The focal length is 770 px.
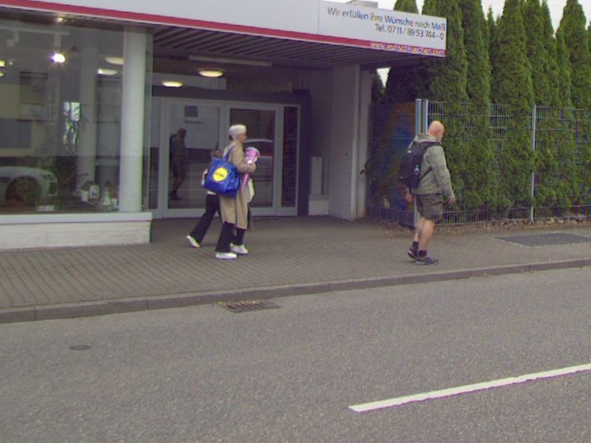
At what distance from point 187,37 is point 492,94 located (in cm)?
546

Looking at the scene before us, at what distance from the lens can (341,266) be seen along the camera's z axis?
9143mm

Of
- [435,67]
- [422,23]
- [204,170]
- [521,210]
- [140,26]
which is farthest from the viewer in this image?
[521,210]

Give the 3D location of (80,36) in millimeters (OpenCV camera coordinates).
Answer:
(-3587, -3006, 13175)

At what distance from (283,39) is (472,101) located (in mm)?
3594

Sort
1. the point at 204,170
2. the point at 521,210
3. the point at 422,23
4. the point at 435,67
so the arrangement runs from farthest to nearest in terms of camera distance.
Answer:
1. the point at 521,210
2. the point at 435,67
3. the point at 422,23
4. the point at 204,170

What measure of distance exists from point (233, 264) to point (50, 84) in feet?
34.7

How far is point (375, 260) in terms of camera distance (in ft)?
31.5

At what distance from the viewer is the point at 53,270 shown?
28.6 feet

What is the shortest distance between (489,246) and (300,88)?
5650 millimetres

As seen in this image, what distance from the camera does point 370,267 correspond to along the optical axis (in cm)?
913

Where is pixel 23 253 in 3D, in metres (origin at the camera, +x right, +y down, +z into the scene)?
(-3.08, 0.33, 9.33)

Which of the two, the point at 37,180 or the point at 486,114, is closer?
the point at 37,180

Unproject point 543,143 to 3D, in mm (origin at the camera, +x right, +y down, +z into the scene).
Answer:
(4646, -1369, 13898)

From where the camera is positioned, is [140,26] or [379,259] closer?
[379,259]

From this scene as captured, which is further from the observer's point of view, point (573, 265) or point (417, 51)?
point (417, 51)

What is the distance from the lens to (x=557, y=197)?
14209mm

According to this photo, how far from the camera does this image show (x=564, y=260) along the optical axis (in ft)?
33.3

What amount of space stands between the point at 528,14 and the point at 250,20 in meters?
6.06

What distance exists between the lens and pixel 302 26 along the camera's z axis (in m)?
11.0

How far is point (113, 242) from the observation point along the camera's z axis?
33.9 feet

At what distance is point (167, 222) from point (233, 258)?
3.18 metres

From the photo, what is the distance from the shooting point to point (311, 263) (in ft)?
30.4
